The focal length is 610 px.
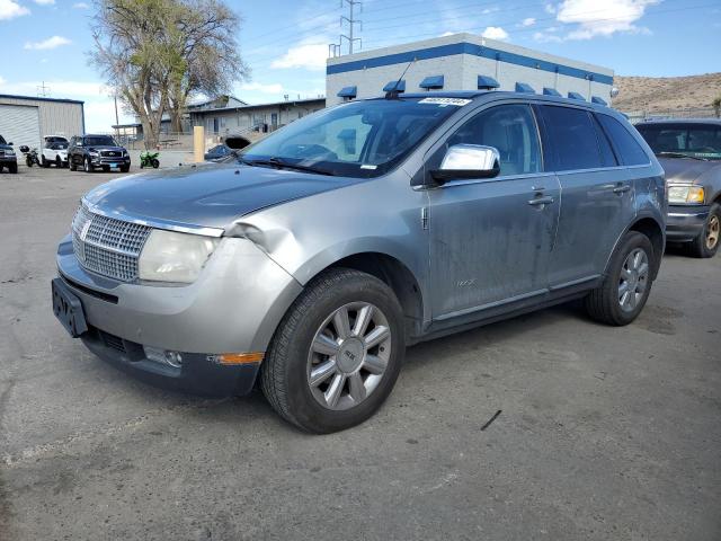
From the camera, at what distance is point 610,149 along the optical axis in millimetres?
4676

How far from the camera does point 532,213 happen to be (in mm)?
3818

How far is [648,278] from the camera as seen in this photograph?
5109 millimetres

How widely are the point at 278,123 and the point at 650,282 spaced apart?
46.3m

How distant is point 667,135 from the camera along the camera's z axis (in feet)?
29.3

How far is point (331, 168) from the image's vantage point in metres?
3.34

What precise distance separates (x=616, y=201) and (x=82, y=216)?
360 cm

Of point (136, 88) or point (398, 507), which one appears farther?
point (136, 88)

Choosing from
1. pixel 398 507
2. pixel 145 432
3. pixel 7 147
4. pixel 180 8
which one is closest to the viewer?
pixel 398 507

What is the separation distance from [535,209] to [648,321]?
2072 mm

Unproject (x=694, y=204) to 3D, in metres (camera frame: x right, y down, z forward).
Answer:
(4.29, -0.85, 7.89)

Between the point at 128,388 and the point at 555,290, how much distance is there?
2.79 meters

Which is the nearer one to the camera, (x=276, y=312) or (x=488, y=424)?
(x=276, y=312)

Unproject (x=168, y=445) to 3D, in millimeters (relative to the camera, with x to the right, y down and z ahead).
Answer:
(-897, 819, 2869)

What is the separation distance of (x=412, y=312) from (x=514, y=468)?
0.96 meters

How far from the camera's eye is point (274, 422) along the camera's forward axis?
312cm

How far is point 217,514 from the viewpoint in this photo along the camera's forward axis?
2.37 meters

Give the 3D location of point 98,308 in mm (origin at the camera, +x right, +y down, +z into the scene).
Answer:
(-1216, 175, 2852)

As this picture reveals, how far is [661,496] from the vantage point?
8.42ft

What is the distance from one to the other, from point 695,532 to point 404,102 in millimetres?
2826

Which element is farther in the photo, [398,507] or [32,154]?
[32,154]

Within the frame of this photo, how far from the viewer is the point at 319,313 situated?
9.05 ft

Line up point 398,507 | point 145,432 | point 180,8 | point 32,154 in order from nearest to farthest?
point 398,507, point 145,432, point 32,154, point 180,8
